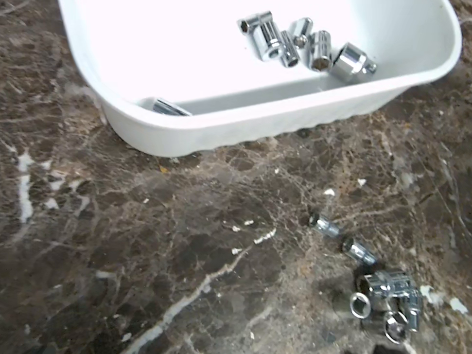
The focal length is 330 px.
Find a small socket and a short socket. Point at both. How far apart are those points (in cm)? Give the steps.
Small socket: at (354, 249), depth: about 21.1 cm
Short socket: at (321, 50), depth: about 24.7 cm
Difference in the image plane: about 13.4 cm
Depth difference = 24.7 - 21.1 = 3.6 cm
Straight-line distance = sqrt(difference in the image plane^2 + depth difference^2) = sqrt(13.4^2 + 3.6^2) = 13.9 cm
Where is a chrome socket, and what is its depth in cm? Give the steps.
Pixel: (354, 66)
Edge pixels: (337, 56), (369, 76)
Apparent span = sqrt((369 - 337)^2 + (76 - 56)^2) = 38 px
Physical span: about 2.8 cm
Depth = focal length * physical span / apparent span = 330 * 2.8 / 38 = 24.3 cm
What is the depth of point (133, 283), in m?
0.183
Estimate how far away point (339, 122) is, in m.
0.254
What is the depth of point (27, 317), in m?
0.167
